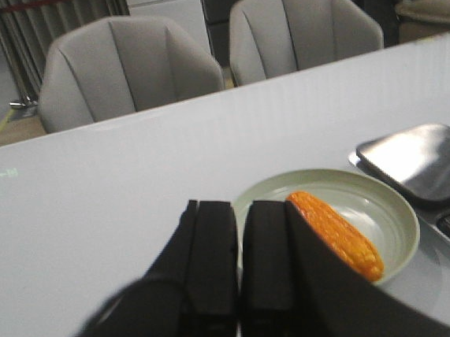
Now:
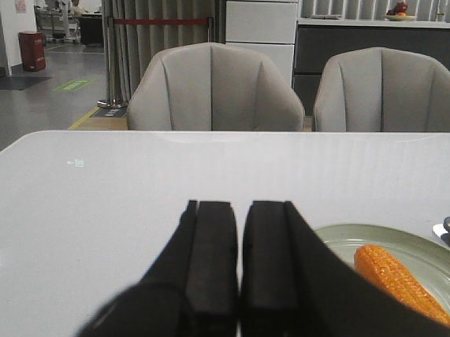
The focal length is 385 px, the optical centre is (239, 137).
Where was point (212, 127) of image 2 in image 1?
[136, 106]
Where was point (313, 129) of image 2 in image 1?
[234, 82]
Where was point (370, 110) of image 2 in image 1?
[282, 51]
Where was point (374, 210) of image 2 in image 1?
[298, 153]
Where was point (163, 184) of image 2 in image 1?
[94, 184]
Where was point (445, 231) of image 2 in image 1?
[359, 159]
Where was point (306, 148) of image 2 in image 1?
[228, 107]
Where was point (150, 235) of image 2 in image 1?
[93, 241]
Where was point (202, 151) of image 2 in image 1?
[128, 137]
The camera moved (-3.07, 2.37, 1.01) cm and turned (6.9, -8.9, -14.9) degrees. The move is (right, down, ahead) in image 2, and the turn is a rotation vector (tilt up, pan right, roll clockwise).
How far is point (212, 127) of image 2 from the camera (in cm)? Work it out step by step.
In image 1: (136, 106)
Lens distortion: small
With the camera's turn undone = (136, 106) rotated by (-6.9, 8.9, 14.9) degrees = (203, 135)
Parallax in x = 203 - 212 = -9 px, too small to triangulate
Depth by eye ≈ 116.8 cm
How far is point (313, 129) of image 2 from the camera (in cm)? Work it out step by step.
In image 1: (234, 82)
Lens distortion: small
With the camera's turn undone = (234, 82) rotated by (-6.9, 8.9, 14.9) degrees = (302, 136)
Parallax in x = 302 - 313 = -11 px
Pixels from centre = 302 - 239 = 63 px
Depth = (focal length × move right - pixels from centre × move ahead) / parallax = (385 × (-3.07) - 63 × 1.01) / (-11) = (-1181.95 - 63.63) / (-11) = -1245.58 / (-11) = 113.2 cm
